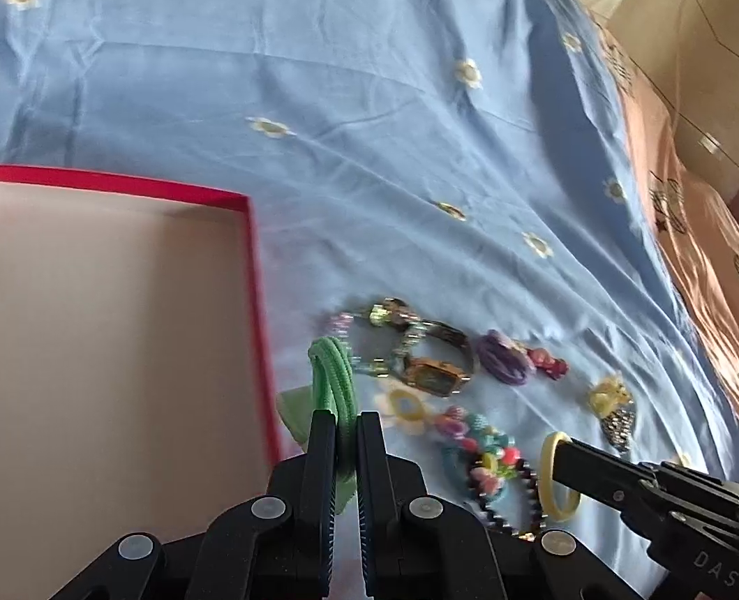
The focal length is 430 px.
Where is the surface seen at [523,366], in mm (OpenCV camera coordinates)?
(117, 50, 309)

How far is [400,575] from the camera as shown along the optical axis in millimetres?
65

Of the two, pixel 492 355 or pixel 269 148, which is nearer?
pixel 492 355

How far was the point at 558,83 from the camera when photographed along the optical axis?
0.648 metres

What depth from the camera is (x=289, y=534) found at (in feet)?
0.238

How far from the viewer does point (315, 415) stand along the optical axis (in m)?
0.114

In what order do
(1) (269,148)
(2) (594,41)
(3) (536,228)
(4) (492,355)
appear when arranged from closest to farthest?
(4) (492,355)
(1) (269,148)
(3) (536,228)
(2) (594,41)

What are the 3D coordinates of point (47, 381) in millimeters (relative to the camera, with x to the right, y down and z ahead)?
(-159, 39, 167)

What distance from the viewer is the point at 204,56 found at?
396 millimetres

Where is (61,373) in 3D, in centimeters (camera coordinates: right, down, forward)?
(-15.4, 3.6, 17.4)

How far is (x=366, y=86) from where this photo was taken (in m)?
0.494

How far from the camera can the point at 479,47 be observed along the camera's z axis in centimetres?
56.8

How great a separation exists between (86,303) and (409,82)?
1.596 ft

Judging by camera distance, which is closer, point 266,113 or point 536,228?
point 266,113

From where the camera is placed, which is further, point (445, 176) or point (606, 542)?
point (445, 176)

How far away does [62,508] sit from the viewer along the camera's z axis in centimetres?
13.4

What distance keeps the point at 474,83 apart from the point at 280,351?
1.692 ft

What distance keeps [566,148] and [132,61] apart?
2.155ft

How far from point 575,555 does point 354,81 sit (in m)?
0.533

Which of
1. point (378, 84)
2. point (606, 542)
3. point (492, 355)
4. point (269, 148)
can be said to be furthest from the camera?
point (378, 84)

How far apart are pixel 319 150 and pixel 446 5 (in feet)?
1.139

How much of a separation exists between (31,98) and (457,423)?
0.476 metres

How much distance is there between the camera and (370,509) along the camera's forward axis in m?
0.081
